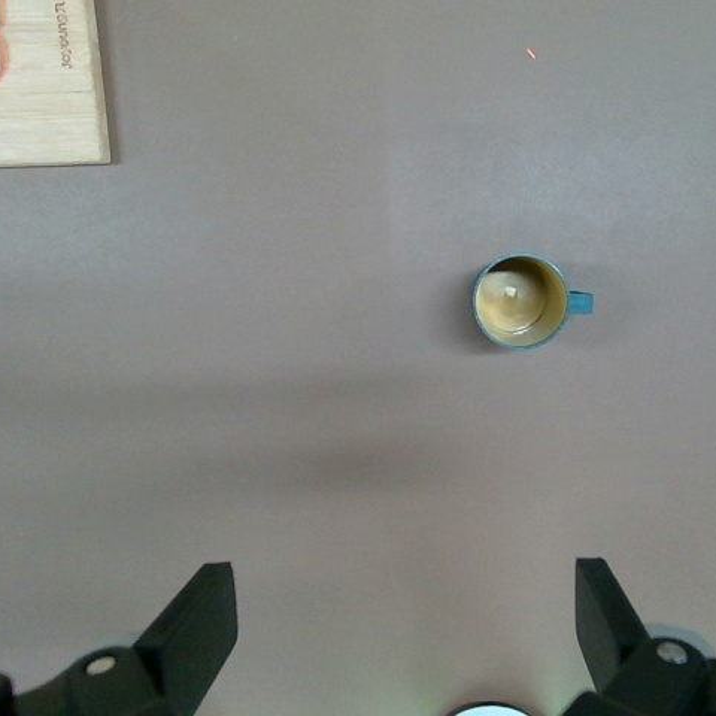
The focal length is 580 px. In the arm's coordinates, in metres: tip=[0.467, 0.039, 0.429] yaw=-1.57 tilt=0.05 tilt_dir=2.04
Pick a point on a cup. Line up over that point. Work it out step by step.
Cup: pixel (524, 302)
Spot straight below the gripper: (449, 359)
Gap right in the picture ≈ 0.075 m
Gap up in the picture ≈ 0.058 m
Picture right, in the arm's axes = (cos(yaw), sin(yaw)) = (cos(-1.57), sin(-1.57)) = (0.001, -1.000)
Picture up, in the arm's axes = (-sin(yaw), cos(yaw)) = (1.000, 0.001)
Move = gap right × picture right + gap up × picture up = 0.075 × (0.001, -1.000) + 0.058 × (1.000, 0.001) = (0.058, -0.075) m
Target = tip + move = (0.467, 0.039) + (0.058, -0.075) = (0.525, -0.036) m
Distance to move = √(0.058² + (-0.075)²) = 0.095 m
Already lined up (within 0.02 m)? 0.095 ≥ 0.02, so no
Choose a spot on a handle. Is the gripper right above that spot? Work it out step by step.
Handle: pixel (581, 302)
Spot straight below the gripper: (449, 359)
Gap right in the picture ≈ 0.128 m
Gap up in the picture ≈ 0.058 m
Picture right, in the arm's axes = (cos(yaw), sin(yaw)) = (cos(-1.57), sin(-1.57)) = (0.001, -1.000)
Picture up, in the arm's axes = (-sin(yaw), cos(yaw)) = (1.000, 0.001)
Move = gap right × picture right + gap up × picture up = 0.128 × (0.001, -1.000) + 0.058 × (1.000, 0.001) = (0.058, -0.128) m
Target = tip + move = (0.467, 0.039) + (0.058, -0.128) = (0.525, -0.089) m
Distance to move = √(0.058² + (-0.128)²) = 0.141 m
Lined up (within 0.02 m)? 0.141 ≥ 0.02, so no
